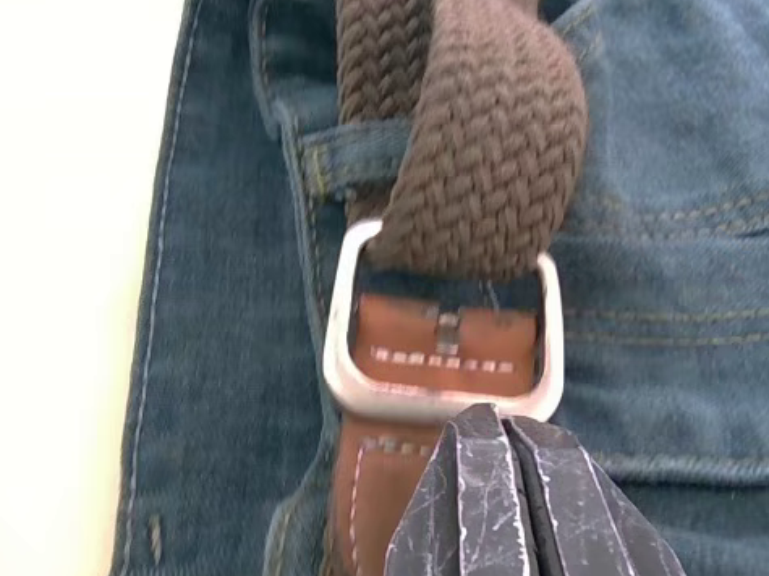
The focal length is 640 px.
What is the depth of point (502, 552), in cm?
6.3
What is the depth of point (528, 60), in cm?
11.2
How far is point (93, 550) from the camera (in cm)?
11.5
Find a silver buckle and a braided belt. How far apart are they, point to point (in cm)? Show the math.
Silver buckle: at (374, 398), depth ≈ 10.8 cm
Braided belt: at (447, 49), depth ≈ 10.9 cm
Gap across the image ≈ 6.2 cm
Depth gap = 10.9 - 10.8 = 0.1 cm
Total distance = √(gap across the image² + depth gap²) = √(6.2² + 0.1²) = 6.2 cm
